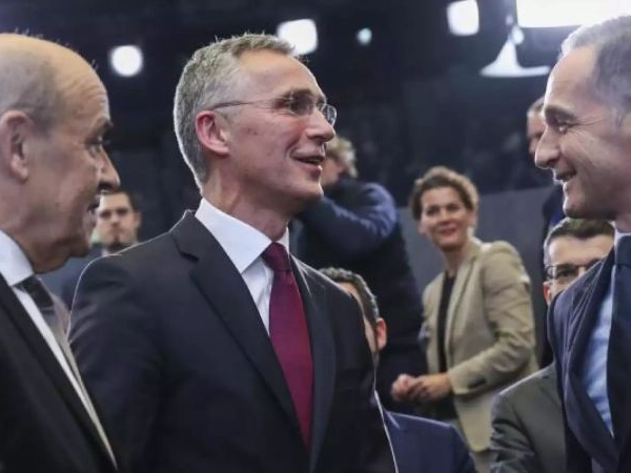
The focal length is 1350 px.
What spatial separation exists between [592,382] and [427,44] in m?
3.86

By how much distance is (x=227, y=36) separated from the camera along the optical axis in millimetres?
5762

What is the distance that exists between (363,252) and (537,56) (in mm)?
1597

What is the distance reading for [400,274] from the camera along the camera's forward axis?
4441 millimetres

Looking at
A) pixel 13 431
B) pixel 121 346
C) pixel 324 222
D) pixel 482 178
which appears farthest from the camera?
pixel 482 178

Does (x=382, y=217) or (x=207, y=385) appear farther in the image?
(x=382, y=217)

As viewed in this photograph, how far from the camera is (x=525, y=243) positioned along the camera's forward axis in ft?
18.3

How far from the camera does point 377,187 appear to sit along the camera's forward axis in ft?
14.8

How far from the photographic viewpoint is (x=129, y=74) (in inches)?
228

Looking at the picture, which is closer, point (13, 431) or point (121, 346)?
point (13, 431)

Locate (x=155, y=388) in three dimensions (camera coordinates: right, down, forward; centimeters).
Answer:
(-25, 24, 211)

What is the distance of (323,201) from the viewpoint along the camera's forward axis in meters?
4.28

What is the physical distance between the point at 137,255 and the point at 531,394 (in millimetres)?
1212

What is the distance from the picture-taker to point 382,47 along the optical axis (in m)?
5.74

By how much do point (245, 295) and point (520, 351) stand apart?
2195 mm

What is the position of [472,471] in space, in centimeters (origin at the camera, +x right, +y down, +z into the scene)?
(38, 56, 322)

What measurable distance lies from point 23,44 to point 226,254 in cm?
66

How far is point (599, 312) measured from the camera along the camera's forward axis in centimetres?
208

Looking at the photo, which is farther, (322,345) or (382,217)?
(382,217)

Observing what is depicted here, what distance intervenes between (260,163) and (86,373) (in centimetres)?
49

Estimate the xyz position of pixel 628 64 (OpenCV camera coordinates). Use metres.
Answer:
(0.48, -0.26, 2.05)

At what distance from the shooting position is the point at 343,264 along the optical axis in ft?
14.4

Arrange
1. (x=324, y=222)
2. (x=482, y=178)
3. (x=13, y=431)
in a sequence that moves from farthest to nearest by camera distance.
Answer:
(x=482, y=178) → (x=324, y=222) → (x=13, y=431)
